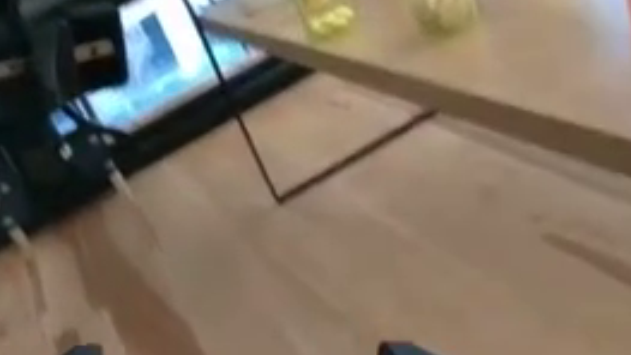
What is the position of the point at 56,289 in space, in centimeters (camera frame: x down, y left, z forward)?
(8.7, 20.4, 58.4)

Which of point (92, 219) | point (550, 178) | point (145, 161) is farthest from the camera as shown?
point (145, 161)

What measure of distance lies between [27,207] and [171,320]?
0.948 ft

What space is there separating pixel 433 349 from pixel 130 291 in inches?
9.50

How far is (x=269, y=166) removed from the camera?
2.087 feet

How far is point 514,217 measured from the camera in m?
0.455

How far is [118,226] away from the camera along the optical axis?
64.9 cm

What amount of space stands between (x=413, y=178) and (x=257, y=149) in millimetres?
186

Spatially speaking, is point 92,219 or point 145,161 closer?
point 92,219

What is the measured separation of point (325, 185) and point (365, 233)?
0.276 ft

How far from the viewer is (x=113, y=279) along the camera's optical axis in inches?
22.21

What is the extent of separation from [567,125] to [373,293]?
0.797 feet

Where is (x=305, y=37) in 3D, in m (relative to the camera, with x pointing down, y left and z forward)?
(-0.063, 0.006, 0.362)

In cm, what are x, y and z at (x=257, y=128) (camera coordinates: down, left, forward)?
(-4.5, 5.6, 72.6)

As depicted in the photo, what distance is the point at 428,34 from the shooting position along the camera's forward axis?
0.304m

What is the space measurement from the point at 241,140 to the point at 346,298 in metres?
0.305

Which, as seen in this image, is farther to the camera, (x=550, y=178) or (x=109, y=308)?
(x=109, y=308)

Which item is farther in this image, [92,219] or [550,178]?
[92,219]

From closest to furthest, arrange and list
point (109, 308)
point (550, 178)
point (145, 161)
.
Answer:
1. point (550, 178)
2. point (109, 308)
3. point (145, 161)

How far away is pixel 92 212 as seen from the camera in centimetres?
69.9

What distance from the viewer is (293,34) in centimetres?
37.5

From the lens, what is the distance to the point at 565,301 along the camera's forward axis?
0.382 metres

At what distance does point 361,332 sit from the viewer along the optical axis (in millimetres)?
411
